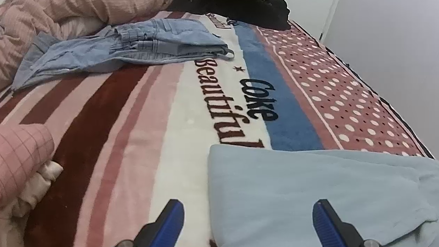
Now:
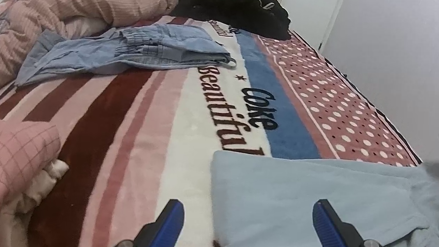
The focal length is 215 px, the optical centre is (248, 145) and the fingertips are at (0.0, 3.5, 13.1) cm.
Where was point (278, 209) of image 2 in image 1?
[278, 204]
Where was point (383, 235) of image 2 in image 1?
[392, 230]
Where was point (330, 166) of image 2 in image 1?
[333, 156]
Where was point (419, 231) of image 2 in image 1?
[428, 225]
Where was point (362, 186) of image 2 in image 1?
[368, 177]
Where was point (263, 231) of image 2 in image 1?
[262, 227]
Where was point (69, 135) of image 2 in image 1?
[64, 136]
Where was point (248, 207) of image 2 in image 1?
[247, 203]
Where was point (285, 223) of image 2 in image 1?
[286, 218]
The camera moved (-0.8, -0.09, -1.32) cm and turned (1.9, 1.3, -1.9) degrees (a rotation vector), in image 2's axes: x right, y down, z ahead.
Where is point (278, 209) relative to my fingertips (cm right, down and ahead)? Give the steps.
Same point in image 1: (278, 204)
Lens distortion: small
Corrected for the turn = (278, 204) rotated by (-1.9, -1.3, 1.9) degrees = (271, 212)
Parallax in x = 271 - 278 = -7 px, too small to triangulate
Estimated depth: about 21.3 cm
Right of the camera: about 3.0 cm
Down from the camera: about 6.6 cm
From the fingertips = (right, down, depth) - fingertips = (3.0, 6.6, 21.3) - (0.0, 3.5, 13.1) = (3.0, 3.1, 8.2) cm
Between the fingers? no
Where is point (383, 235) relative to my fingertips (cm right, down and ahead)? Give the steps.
Same point in image 1: (392, 230)
Lens distortion: too large to triangulate
Estimated depth: about 19.7 cm
Right of the camera: about 15.6 cm
Down from the camera: about 10.5 cm
From the fingertips = (right, down, depth) - fingertips = (15.6, 10.5, 19.7) - (0.0, 3.5, 13.1) = (15.6, 7.0, 6.6) cm
Between the fingers? no
